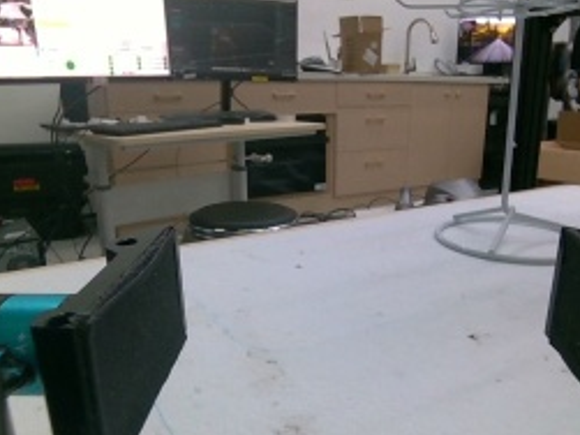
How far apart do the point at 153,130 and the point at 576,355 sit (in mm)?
1505

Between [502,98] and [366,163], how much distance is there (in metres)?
1.080

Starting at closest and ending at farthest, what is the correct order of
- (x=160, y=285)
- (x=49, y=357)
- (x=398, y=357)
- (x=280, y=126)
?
(x=49, y=357) → (x=160, y=285) → (x=398, y=357) → (x=280, y=126)

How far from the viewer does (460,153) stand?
302.2cm

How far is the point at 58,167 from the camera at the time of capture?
2.395m

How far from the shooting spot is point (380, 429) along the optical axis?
206 millimetres

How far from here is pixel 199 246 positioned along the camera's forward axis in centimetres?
45.3

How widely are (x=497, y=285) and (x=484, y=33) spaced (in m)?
3.408

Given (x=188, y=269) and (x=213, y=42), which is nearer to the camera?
(x=188, y=269)

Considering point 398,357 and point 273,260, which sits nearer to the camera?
point 398,357

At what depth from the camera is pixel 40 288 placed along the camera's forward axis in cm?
36.4

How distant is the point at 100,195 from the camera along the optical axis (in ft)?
5.819

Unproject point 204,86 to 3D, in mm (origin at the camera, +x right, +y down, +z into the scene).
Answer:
(-424, -654, 2563)

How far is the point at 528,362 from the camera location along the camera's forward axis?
0.829ft

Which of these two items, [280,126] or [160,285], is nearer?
[160,285]

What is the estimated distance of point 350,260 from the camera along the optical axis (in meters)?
0.409

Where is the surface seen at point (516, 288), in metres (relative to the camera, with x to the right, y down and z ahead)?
(0.161, 0.050, 0.346)

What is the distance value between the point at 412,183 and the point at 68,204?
1.824 meters

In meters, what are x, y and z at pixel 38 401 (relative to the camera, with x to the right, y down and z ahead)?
(-0.115, 0.084, 0.232)

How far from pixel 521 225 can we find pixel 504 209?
27mm

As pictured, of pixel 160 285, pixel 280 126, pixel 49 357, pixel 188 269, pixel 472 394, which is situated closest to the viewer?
pixel 49 357

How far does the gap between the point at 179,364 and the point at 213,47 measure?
1.826 metres

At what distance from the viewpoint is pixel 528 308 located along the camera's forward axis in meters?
0.315
